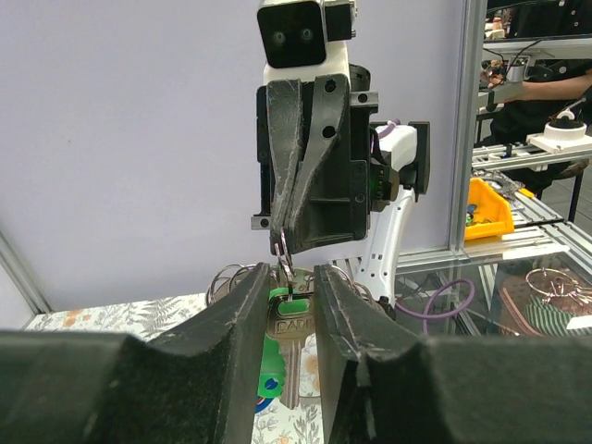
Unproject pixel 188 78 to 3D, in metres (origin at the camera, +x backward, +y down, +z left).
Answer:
(-0.660, -0.274, 0.203)

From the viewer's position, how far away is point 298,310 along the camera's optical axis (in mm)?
158

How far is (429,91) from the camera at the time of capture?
0.68 meters

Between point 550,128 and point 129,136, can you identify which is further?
point 550,128

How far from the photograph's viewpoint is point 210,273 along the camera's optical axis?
34.42 inches

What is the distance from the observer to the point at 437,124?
71.5cm

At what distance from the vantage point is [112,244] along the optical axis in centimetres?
82.8

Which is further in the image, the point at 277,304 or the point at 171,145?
the point at 171,145

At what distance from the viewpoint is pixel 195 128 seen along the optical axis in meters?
0.70

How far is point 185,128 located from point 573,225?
0.92 meters

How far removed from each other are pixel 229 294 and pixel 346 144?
13.8 centimetres

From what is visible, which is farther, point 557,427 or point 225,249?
point 225,249

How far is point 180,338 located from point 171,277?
2.827 ft

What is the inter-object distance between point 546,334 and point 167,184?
76.4cm

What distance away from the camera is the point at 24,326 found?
33.16 inches

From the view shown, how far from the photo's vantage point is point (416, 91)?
68.4 centimetres

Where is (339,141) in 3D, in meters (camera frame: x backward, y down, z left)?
(-0.213, -0.050, -0.024)
